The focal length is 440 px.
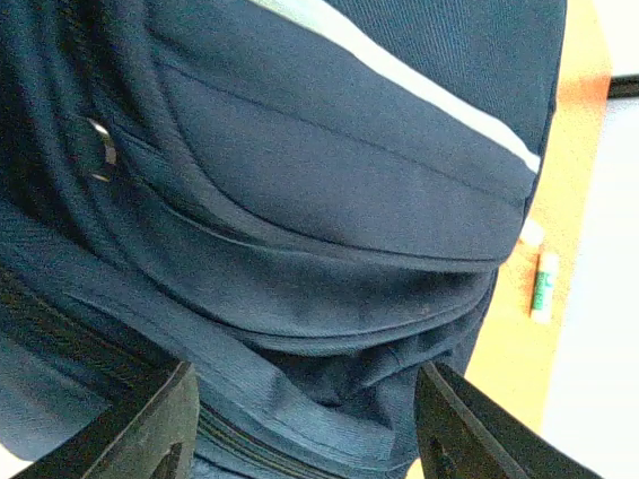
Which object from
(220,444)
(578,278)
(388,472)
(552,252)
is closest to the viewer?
(220,444)

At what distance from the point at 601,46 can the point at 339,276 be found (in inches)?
28.93

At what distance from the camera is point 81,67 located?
0.08m

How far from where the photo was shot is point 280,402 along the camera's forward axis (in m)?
0.12

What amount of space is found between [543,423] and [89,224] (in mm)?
730

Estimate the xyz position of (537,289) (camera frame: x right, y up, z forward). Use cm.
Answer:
(26.8, -6.1, 55.0)

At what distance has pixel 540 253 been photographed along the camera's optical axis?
0.56 metres

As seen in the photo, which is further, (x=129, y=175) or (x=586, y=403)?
(x=586, y=403)

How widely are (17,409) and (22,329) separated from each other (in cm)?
3.2

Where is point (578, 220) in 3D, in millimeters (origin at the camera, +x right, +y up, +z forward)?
(388, 28, 671)

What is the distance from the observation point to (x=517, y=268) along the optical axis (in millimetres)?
504

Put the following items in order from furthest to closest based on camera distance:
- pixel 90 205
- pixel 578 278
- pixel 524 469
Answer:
1. pixel 578 278
2. pixel 90 205
3. pixel 524 469

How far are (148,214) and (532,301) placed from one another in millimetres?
553

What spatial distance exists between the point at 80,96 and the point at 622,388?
80.2 cm

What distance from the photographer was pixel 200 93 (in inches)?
3.46

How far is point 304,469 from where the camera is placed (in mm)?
130

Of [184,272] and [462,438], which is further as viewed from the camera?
[184,272]

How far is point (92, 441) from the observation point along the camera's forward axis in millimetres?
61

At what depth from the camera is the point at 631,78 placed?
742 millimetres

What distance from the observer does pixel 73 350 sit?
92 millimetres

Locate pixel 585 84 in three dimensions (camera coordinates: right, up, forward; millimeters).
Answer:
(371, 217, 618)

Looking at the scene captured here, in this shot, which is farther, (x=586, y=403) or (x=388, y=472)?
(x=586, y=403)

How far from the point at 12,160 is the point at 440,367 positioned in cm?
9.9
